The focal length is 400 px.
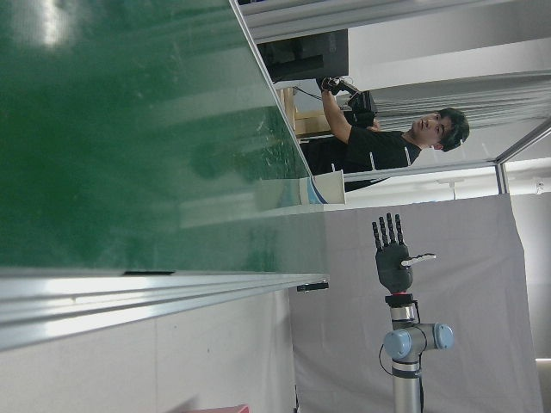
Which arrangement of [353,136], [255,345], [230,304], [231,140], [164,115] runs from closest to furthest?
[164,115]
[231,140]
[230,304]
[255,345]
[353,136]

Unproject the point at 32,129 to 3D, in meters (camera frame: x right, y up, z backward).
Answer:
(-0.072, 0.023, -0.117)

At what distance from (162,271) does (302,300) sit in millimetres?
1590

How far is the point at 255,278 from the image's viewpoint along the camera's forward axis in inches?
14.24

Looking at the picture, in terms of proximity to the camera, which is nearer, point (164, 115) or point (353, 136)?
point (164, 115)

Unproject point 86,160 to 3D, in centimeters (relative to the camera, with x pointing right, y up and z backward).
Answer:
(-6.7, 1.6, -14.0)

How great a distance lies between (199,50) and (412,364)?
1.12 meters

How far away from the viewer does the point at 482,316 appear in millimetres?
1560

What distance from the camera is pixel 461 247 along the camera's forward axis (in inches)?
63.44

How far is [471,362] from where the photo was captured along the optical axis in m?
1.55

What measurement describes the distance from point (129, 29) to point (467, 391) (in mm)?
1769

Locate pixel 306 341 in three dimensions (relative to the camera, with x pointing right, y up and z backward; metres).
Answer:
(0.124, -0.579, -1.701)

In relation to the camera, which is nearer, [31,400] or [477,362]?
[31,400]

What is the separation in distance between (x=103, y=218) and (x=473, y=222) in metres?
1.70

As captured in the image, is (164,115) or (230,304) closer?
(164,115)

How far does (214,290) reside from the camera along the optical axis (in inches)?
10.28

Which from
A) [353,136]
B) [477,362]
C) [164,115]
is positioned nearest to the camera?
[164,115]

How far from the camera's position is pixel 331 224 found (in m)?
1.74

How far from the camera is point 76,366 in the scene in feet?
1.35

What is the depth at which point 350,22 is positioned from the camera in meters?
0.59

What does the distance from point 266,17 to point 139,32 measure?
437 millimetres

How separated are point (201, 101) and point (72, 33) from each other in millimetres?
124

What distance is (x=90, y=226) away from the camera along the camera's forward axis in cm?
13.9
